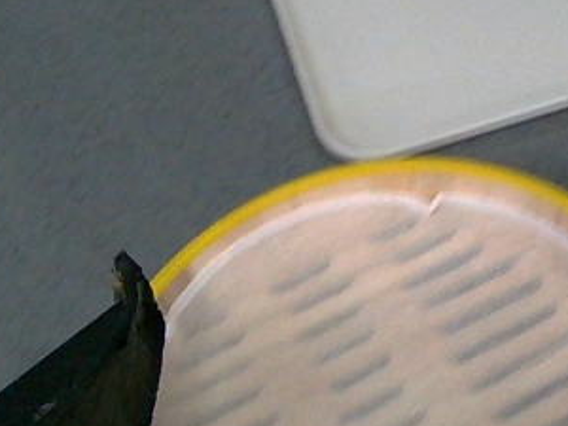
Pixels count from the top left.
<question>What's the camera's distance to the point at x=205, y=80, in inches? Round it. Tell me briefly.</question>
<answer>The z-distance from the camera to the point at x=205, y=80 is 20 inches.</answer>
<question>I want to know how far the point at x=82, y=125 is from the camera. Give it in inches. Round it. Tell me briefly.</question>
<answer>The point at x=82, y=125 has a depth from the camera of 19 inches.</answer>
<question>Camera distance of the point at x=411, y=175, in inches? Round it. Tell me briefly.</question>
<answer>Along the camera's viewing axis, the point at x=411, y=175 is 13 inches out.</answer>
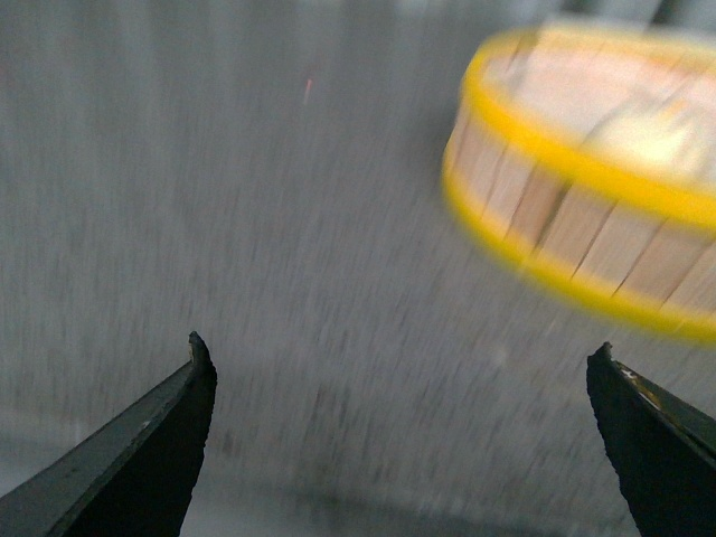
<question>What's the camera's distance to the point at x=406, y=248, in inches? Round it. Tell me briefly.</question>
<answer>The z-distance from the camera to the point at x=406, y=248 is 9 inches.</answer>
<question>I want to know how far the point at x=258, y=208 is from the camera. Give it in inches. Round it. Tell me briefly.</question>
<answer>The point at x=258, y=208 has a depth from the camera of 9 inches.</answer>
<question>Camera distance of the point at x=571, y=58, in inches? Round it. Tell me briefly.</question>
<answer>Along the camera's viewing axis, the point at x=571, y=58 is 12 inches out.</answer>
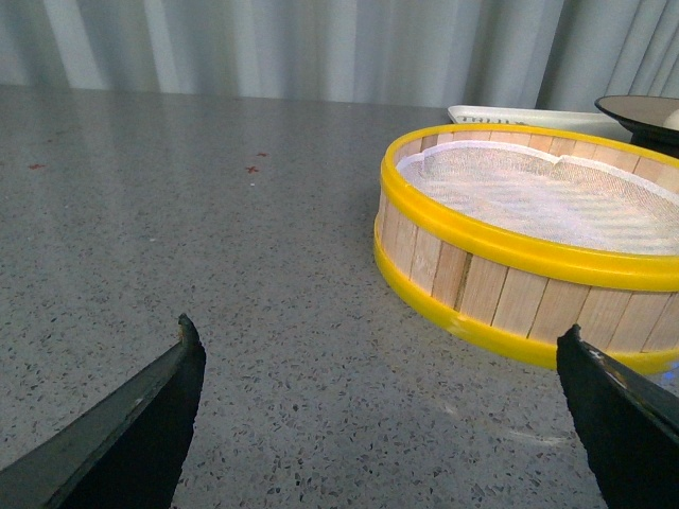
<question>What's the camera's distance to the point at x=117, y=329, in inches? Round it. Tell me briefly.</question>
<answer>The z-distance from the camera to the point at x=117, y=329 is 9 inches.</answer>
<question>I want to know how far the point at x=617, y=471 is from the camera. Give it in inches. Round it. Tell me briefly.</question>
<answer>The point at x=617, y=471 has a depth from the camera of 3 inches.</answer>
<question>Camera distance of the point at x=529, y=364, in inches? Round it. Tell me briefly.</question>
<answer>Along the camera's viewing axis, the point at x=529, y=364 is 8 inches out.</answer>
